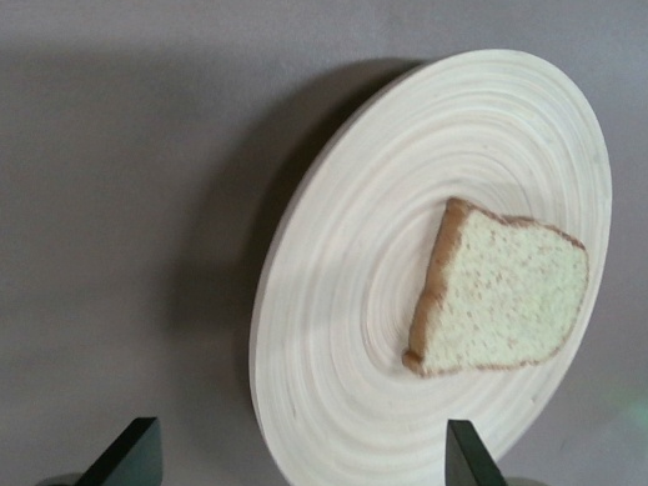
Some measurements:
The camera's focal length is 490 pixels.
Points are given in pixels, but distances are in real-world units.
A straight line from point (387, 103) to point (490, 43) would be 13.1 cm long.
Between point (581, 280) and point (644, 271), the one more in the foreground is point (581, 280).
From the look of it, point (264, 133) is 24.5 cm from the camera.
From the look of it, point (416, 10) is 27.7 cm from the camera.
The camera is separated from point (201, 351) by 25.7 cm.
